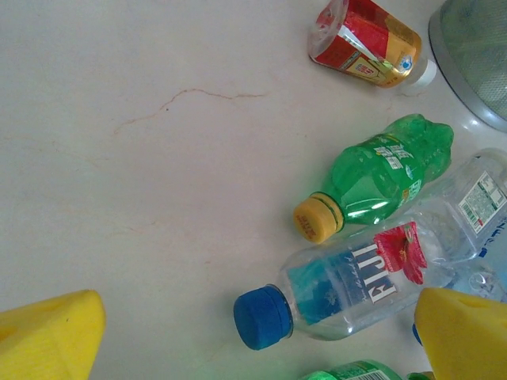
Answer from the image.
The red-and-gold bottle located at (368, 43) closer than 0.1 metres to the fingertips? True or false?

False

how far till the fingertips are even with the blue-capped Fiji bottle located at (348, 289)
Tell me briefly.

Looks like 0.065 metres.

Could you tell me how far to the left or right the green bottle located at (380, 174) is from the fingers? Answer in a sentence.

It comes to 0.085 metres to the right.

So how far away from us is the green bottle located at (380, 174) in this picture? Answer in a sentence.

The camera is 0.215 metres from the green bottle located at (380, 174).

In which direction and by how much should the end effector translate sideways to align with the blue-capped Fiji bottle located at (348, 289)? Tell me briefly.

0.052 metres to the right or so.

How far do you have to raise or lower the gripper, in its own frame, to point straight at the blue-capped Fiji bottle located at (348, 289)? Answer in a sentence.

For the arm to point straight at the blue-capped Fiji bottle located at (348, 289), its up/down shift in the gripper frame is 0.055 metres down.

